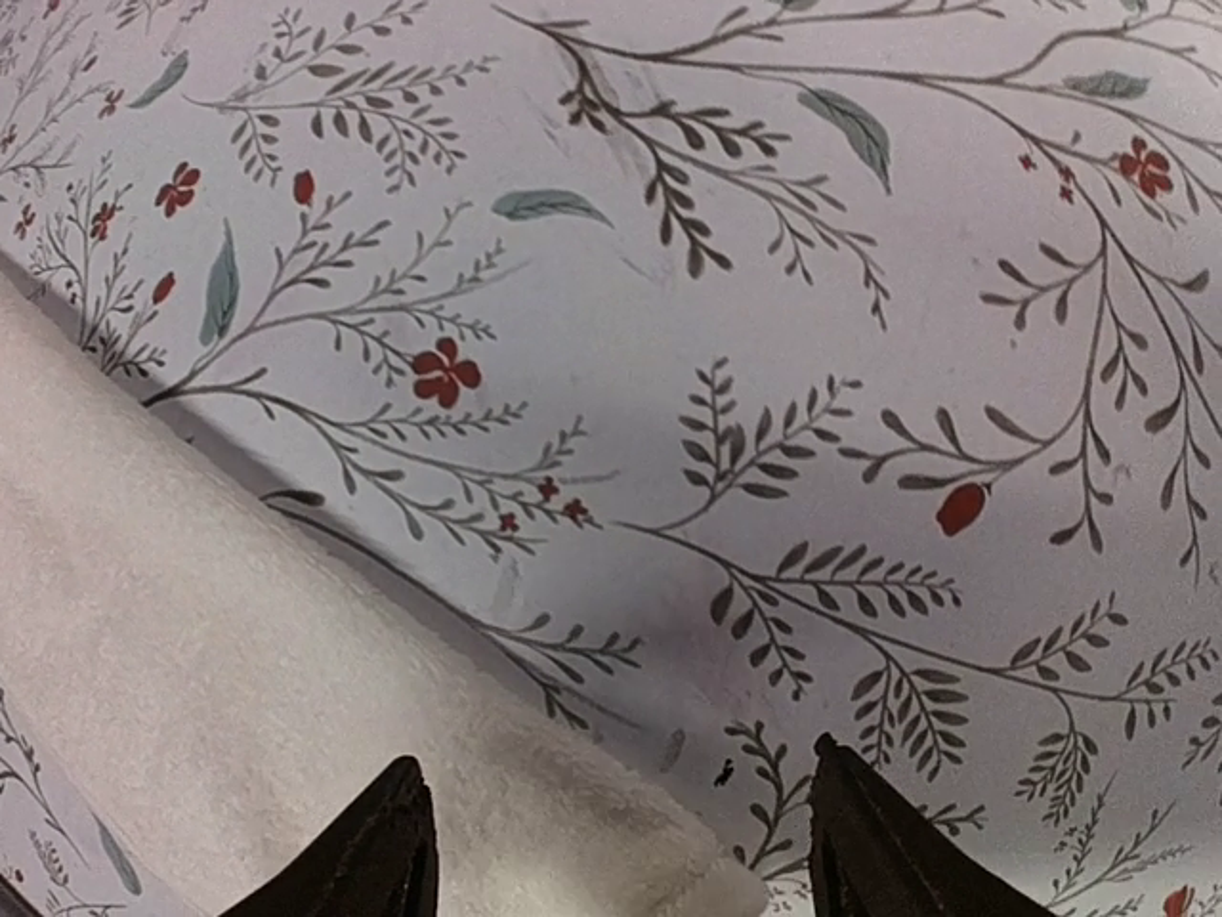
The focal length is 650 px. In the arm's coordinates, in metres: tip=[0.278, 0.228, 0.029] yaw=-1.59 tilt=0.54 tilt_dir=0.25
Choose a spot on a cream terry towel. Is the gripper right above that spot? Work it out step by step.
Cream terry towel: pixel (218, 682)
Going straight down, the gripper lands at: (640, 741)
Offset right in the image: about -0.100 m
Offset up in the image: about 0.003 m
Image right, in the arm's axes = (cos(yaw), sin(yaw)) = (cos(-1.59), sin(-1.59)) = (-0.019, -1.000)
Image up, in the arm's axes = (-sin(yaw), cos(yaw)) = (1.000, -0.019)
Move = offset right * image right + offset up * image up = -0.100 * (-0.019, -1.000) + 0.003 * (1.000, -0.019) = (0.005, 0.100) m
New position = tip + move = (0.278, 0.228) + (0.005, 0.100) = (0.283, 0.328) m
Distance to move = sqrt(0.005^2 + 0.100^2) = 0.100 m
Lined up (within 0.02 m)? 0.100 >= 0.02, so no
